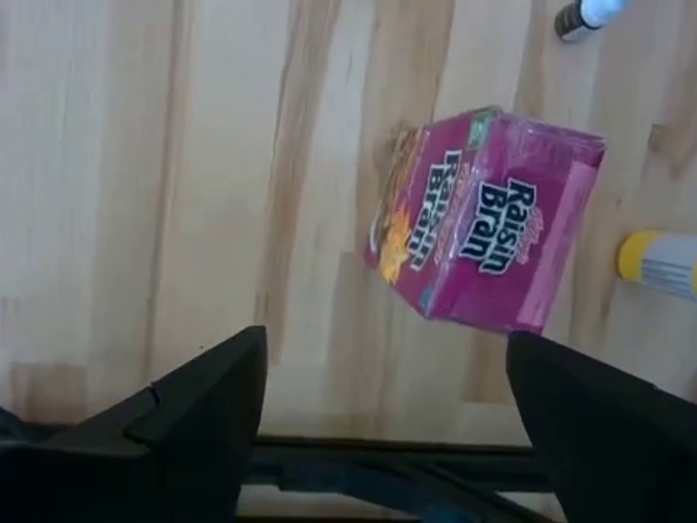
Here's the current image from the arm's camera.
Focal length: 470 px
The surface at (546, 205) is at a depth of 0.147 meters.
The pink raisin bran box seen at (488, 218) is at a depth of 0.145 meters.
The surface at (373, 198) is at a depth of 0.265 meters.
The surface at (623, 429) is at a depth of 0.069 meters.
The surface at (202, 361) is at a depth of 0.086 meters.
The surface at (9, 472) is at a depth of 0.036 meters.
